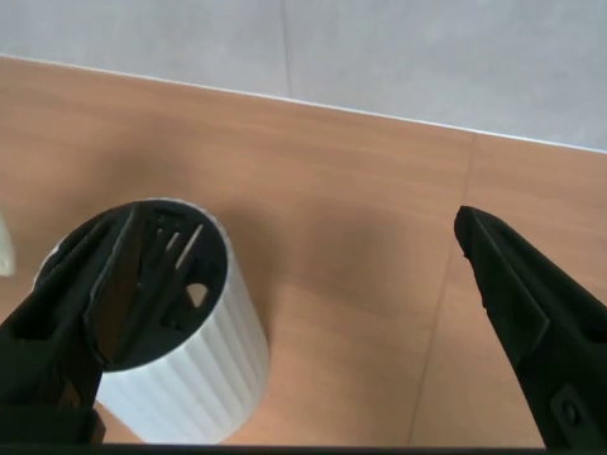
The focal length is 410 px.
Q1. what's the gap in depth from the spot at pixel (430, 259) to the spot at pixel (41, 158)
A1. around 7.6 inches

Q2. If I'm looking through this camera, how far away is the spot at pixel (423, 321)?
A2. around 19.8 inches

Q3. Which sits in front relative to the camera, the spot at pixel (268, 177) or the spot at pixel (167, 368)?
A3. the spot at pixel (167, 368)

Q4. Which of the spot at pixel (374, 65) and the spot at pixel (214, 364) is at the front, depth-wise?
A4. the spot at pixel (214, 364)

